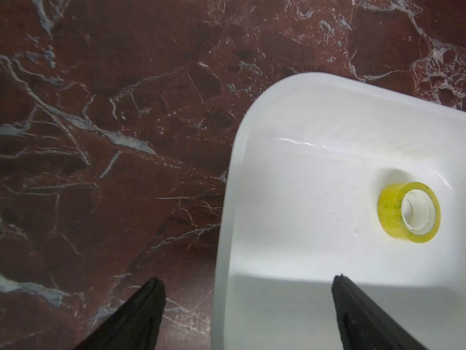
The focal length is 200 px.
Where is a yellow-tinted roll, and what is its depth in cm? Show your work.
Position in the image: (391, 198)
Edge pixels: (377, 212), (440, 212)
Size in pixels = 440 - 377 = 63 px
True size ≈ 5.5 cm
Distance = focal length × true size / size in pixels = 200 × 5.5 / 63 = 17.5 cm
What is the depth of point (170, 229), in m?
0.143
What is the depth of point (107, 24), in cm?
14.6
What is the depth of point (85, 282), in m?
0.129
